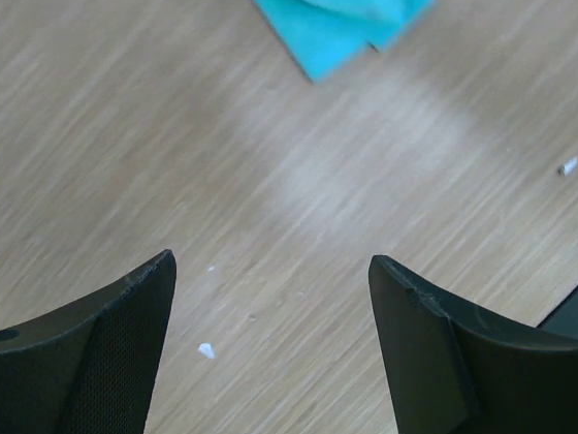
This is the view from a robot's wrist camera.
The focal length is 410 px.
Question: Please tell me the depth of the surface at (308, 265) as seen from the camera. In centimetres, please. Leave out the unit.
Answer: 33.3

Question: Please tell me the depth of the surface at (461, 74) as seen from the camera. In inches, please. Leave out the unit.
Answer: 12.5

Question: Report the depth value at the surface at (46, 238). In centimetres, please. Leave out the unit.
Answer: 29.7

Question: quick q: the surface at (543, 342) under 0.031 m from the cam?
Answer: no

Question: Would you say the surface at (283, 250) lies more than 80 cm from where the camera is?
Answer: no

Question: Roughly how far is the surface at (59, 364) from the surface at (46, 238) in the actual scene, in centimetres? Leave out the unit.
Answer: 26.8

